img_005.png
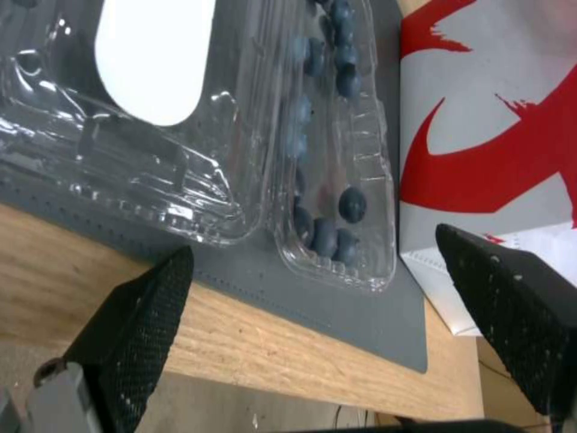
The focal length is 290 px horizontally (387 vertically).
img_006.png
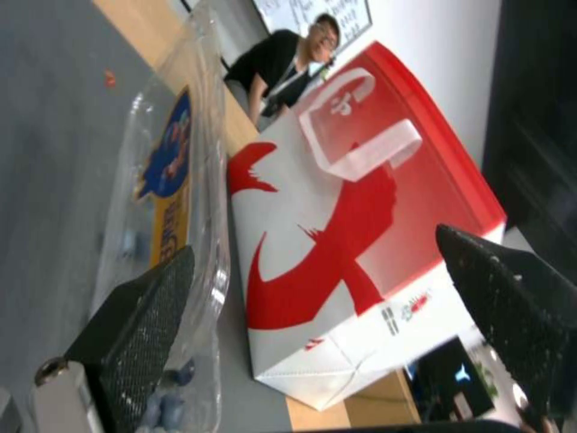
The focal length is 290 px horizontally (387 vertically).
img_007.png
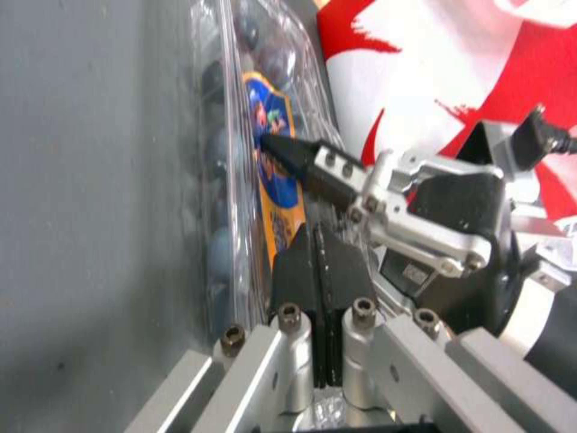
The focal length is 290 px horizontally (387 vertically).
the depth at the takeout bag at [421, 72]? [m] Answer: 0.272 meters.
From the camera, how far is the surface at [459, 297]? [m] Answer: 0.143 meters.
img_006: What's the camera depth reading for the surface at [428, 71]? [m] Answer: 3.202 meters.
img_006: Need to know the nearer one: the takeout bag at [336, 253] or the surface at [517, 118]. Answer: The takeout bag at [336, 253].
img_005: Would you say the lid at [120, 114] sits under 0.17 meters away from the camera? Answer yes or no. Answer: Yes.
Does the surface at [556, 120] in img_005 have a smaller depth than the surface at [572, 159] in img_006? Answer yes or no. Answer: Yes.
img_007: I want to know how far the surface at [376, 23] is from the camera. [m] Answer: 0.314 meters.
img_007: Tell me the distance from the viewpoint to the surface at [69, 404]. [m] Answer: 0.084 meters.
